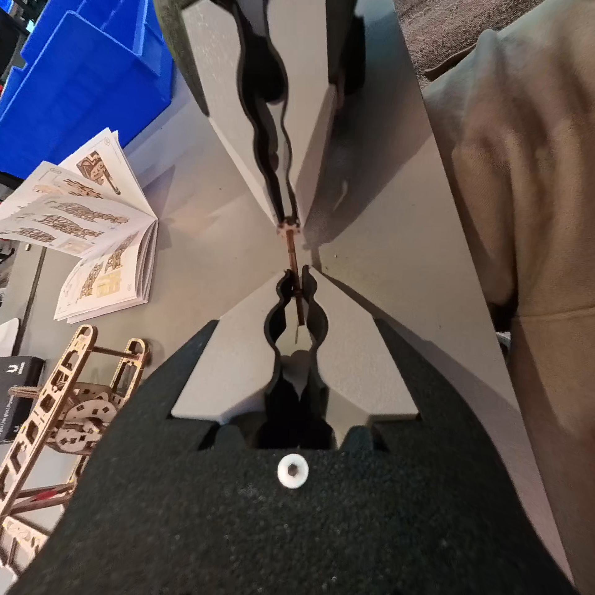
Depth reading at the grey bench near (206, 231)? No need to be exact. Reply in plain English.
Depth: 9 inches.
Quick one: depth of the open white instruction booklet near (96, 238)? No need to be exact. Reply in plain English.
The depth is 11 inches.
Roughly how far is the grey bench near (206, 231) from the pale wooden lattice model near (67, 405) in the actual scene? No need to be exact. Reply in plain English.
Approximately 6 inches.
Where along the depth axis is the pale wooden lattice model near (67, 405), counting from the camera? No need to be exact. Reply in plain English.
That's 7 inches.
